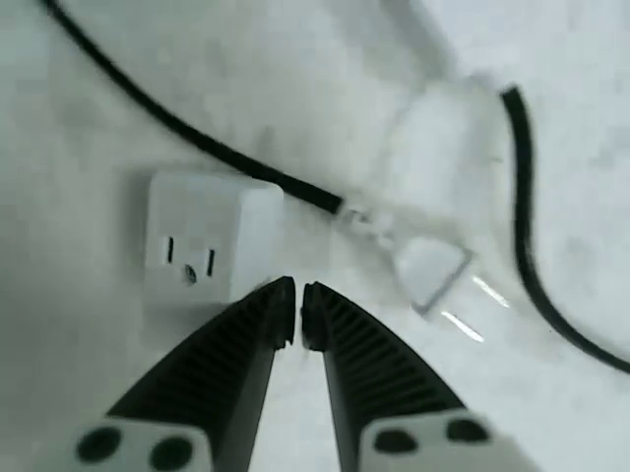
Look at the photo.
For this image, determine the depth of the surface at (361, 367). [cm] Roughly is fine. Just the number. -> 10
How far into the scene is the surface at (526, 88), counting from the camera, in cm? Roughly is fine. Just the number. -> 12
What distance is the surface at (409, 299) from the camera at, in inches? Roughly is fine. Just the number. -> 5
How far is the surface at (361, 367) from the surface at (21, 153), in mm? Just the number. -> 107
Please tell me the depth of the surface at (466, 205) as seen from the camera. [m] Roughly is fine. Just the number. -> 0.13
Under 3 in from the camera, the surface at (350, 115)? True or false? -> false
